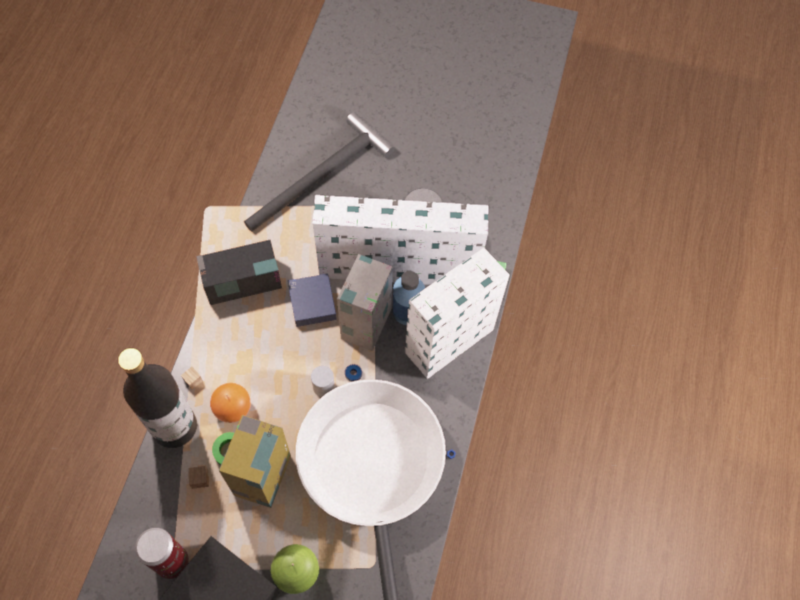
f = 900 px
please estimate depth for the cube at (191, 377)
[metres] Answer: 1.52
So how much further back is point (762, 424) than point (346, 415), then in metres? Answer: 0.67
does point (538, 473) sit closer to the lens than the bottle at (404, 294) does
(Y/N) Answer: N.
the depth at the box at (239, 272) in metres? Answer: 1.55
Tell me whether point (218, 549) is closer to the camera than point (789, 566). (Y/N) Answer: Y.
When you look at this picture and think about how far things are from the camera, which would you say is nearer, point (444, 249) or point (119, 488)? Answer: point (444, 249)
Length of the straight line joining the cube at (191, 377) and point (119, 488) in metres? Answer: 0.70
